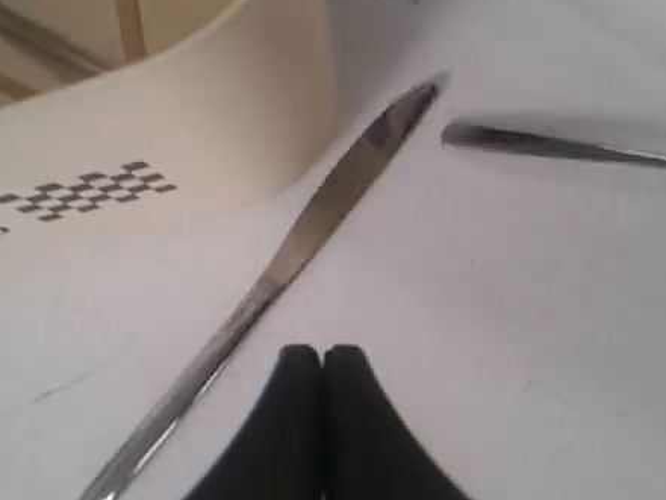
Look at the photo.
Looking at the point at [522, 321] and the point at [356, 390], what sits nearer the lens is the point at [356, 390].
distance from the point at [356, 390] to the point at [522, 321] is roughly 7.2 inches
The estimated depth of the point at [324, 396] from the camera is 3.9 inches.
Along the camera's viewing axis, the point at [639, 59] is 11.4 inches out.
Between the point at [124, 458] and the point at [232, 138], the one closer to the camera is the point at [232, 138].
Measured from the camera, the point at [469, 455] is 10.4 inches away.
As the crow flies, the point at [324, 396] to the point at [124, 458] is 8.0 inches.
